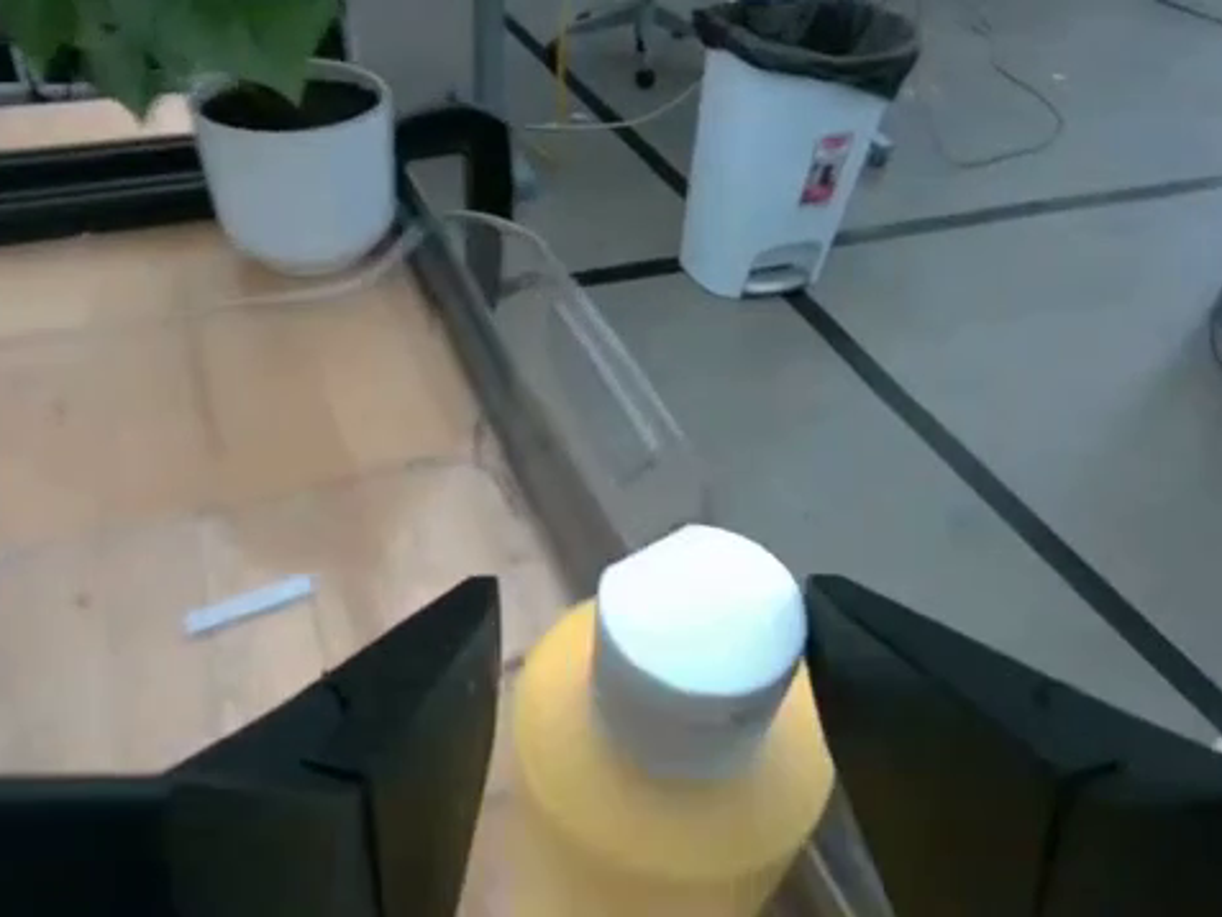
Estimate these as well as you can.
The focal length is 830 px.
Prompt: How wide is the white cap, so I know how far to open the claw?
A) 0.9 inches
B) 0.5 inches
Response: A

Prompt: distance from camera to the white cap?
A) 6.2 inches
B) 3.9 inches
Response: B

